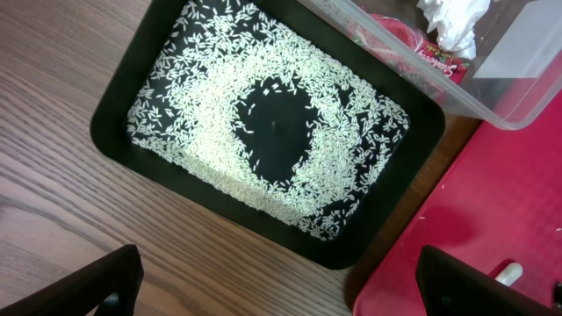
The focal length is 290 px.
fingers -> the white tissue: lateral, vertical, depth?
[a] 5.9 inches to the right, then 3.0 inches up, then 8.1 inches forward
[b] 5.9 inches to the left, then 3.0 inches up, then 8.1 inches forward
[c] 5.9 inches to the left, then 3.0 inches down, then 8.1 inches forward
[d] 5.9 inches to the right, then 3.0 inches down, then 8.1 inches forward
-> [a]
